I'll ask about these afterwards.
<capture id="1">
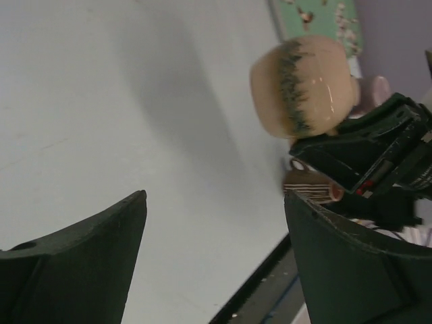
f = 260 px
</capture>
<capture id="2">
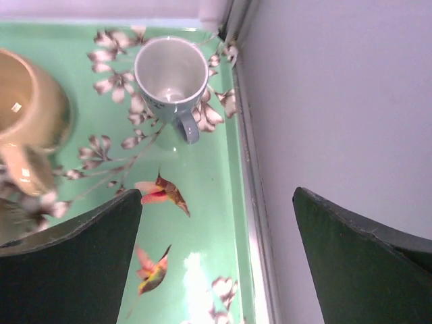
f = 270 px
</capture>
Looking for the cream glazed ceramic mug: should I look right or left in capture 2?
Left.
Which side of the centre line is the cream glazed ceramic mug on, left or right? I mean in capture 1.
Right.
